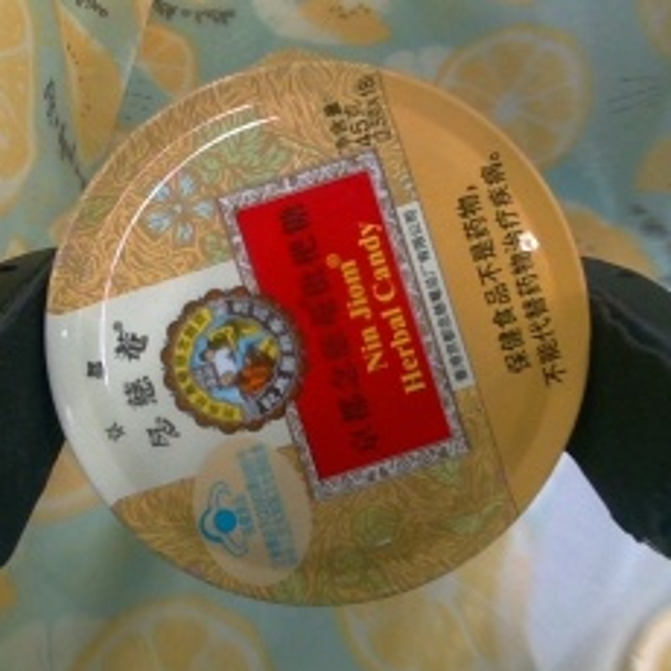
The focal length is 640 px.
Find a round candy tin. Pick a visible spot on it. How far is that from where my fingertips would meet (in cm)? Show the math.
Where the fingertips would meet: at (290, 322), depth ≈ 10.8 cm
Round candy tin: at (319, 310), depth ≈ 7.4 cm
Forward = object depth − fingertip depth = 7.4 − 10.8 = -3.4 cm
Right of the fingertips ≈ 0.2 cm
Down from the fingertips ≈ 0.0 cm
Distance = √(forward² + right² + down²) = √((-3.4)² + 0.2² + 0.0²) = 3.4 cm
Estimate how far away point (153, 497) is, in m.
0.075
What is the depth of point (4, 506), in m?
0.074
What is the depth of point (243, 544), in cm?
7.5
